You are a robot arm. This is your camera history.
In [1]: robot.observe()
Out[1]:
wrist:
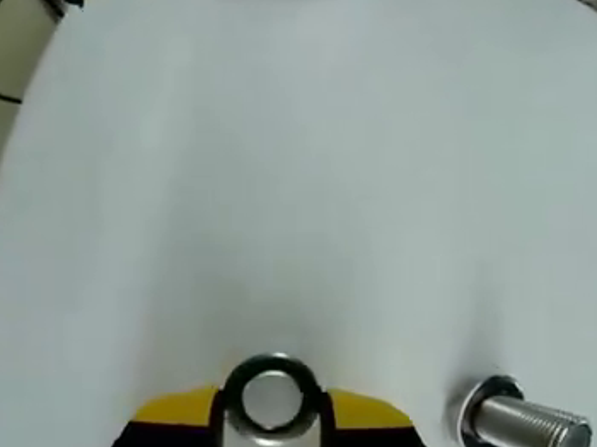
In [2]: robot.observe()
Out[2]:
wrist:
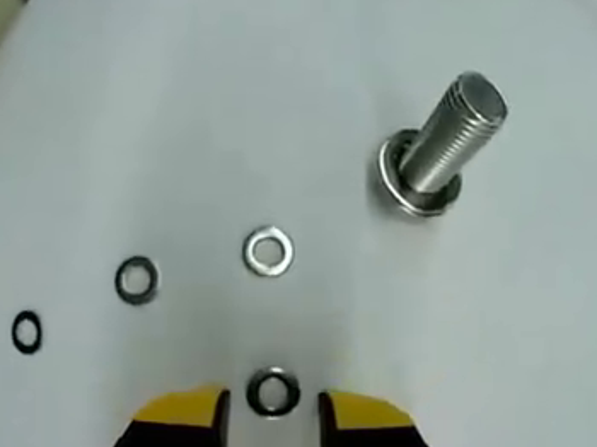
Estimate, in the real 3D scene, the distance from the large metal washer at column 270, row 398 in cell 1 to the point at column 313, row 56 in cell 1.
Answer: Roughly 16.1 centimetres
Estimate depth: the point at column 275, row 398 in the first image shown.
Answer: Roughly 13.0 centimetres
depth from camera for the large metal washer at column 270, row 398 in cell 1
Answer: Roughly 13.0 centimetres
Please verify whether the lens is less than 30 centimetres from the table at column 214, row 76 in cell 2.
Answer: Yes
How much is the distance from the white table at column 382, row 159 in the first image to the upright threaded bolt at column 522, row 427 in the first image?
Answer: Roughly 12.3 centimetres
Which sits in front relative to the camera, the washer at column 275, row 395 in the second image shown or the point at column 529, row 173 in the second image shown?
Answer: The washer at column 275, row 395 in the second image shown
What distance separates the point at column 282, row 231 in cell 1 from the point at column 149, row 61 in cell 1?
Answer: Roughly 11.7 centimetres
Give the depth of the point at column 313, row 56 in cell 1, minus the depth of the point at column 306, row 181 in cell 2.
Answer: 2.5 centimetres
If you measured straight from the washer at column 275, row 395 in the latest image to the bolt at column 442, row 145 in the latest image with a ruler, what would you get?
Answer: Roughly 10.2 centimetres
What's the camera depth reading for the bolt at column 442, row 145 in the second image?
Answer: Roughly 10.5 centimetres
